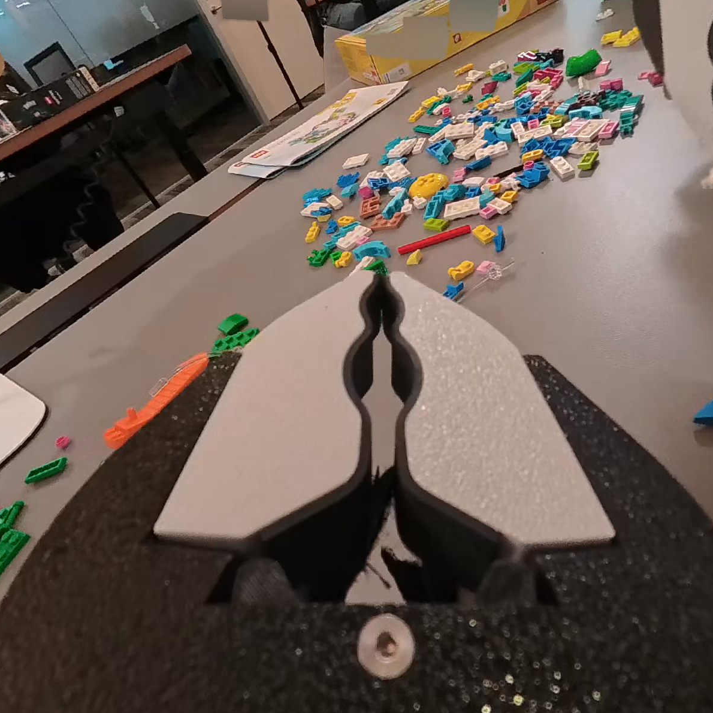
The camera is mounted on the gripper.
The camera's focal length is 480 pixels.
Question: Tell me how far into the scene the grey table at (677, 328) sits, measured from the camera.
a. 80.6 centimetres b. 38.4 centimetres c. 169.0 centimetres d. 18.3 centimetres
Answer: d

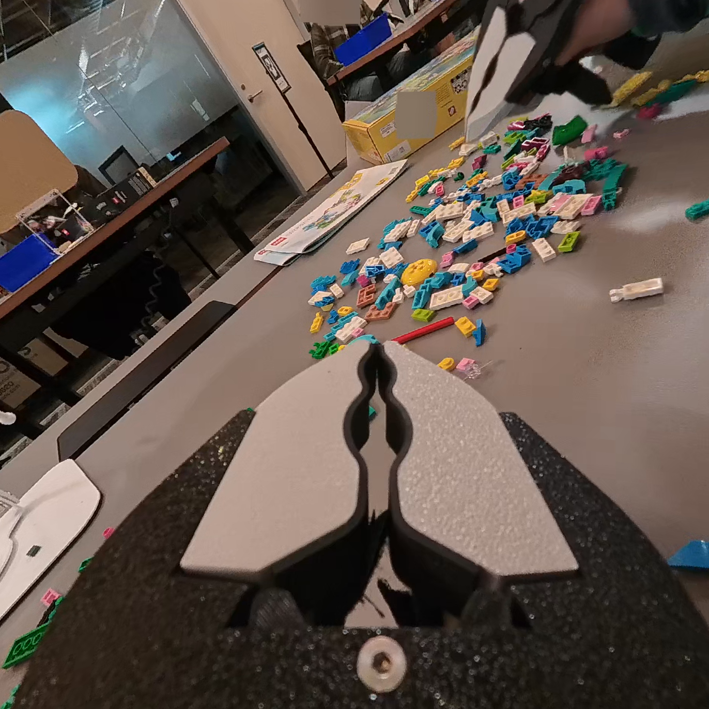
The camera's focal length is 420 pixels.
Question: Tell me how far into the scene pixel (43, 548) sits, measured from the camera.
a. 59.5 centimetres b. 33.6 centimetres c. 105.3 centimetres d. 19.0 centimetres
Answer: b

